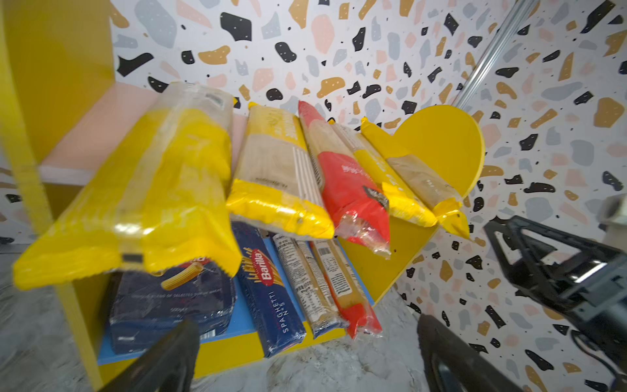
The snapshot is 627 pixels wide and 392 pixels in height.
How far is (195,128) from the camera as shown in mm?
178

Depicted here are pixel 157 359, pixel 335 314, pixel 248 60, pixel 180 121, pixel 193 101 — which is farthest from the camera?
pixel 248 60

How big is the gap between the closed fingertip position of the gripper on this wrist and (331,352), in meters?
0.529

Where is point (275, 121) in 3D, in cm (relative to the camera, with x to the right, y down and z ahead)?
(-4.6, -10.7, 29.7)

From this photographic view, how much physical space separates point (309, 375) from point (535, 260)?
0.454 m

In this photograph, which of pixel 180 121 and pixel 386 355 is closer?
pixel 180 121

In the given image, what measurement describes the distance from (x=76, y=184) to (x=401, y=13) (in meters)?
0.642

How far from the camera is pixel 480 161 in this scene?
1.133 ft

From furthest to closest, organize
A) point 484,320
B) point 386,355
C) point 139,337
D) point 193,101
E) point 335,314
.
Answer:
point 484,320 → point 386,355 → point 335,314 → point 139,337 → point 193,101

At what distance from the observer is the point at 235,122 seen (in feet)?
1.003

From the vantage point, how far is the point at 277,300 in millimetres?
383

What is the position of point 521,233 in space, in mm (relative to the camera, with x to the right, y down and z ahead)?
(227, 26, 235)

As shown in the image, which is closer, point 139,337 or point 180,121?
point 180,121

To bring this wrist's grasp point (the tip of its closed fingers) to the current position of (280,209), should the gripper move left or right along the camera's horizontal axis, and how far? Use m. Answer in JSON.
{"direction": "left", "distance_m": 0.021}

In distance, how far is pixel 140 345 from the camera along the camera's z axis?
0.278 meters

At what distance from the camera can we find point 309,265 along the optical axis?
0.480 metres

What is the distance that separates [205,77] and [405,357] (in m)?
0.798

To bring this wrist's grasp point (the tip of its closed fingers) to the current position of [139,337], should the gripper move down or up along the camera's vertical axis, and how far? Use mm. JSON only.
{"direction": "down", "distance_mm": 99}

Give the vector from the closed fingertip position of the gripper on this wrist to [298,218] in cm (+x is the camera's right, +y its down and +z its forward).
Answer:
(-0.7, -4.2, 7.3)

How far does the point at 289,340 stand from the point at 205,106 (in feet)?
1.073

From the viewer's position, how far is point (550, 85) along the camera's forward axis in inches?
21.48

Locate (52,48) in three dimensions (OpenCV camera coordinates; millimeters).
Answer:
(-170, -98, 146)

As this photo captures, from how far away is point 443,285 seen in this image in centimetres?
72.5

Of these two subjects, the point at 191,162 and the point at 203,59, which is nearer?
the point at 191,162

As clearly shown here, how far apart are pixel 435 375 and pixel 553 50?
2.734ft

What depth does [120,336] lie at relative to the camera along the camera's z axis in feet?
0.854

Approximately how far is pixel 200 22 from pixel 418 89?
557 mm
